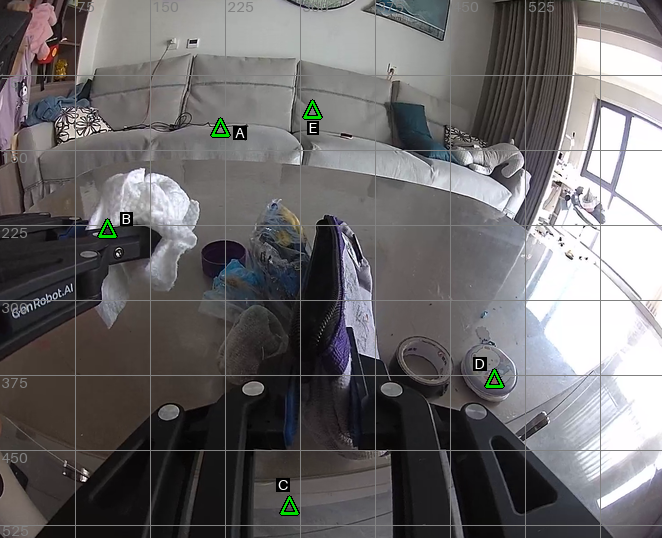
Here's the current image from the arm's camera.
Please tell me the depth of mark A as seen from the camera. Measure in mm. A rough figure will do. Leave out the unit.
1204
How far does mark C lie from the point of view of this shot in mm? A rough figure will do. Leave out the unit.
107
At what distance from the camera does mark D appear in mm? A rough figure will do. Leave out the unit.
183
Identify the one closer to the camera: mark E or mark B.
mark B
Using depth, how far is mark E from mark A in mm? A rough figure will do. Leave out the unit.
684
